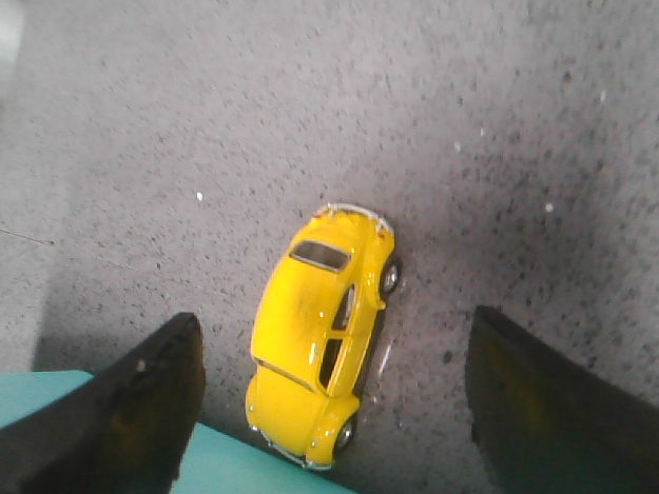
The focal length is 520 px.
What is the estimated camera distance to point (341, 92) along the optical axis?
0.25 meters

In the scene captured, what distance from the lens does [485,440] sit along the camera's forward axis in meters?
0.11

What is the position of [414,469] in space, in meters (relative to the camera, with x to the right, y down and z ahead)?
(0.034, 0.089, 0.215)

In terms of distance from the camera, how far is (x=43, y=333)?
13.90 inches

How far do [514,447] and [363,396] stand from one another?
140 millimetres

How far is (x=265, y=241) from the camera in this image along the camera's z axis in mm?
266

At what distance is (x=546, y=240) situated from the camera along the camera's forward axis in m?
0.20

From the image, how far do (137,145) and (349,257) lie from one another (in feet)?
0.61

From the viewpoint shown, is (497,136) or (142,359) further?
(497,136)

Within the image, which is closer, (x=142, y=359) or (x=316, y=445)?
(x=142, y=359)

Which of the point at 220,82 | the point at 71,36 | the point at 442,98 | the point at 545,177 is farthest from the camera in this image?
the point at 71,36

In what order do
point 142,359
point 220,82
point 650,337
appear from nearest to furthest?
point 142,359 < point 650,337 < point 220,82

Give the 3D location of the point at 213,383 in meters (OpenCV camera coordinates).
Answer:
(-0.060, 0.071, 0.273)

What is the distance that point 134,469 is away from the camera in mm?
82

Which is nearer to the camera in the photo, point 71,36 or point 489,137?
point 489,137

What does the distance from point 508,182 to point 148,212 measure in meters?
0.21

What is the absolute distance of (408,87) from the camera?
0.766 feet

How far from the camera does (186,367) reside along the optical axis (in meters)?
0.10

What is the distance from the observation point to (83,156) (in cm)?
35.1

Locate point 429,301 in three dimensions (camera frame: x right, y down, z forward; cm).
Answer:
(4.2, 2.3, 21.8)

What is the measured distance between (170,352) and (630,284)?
0.16m

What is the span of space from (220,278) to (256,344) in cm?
7.5

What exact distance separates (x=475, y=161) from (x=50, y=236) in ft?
0.96
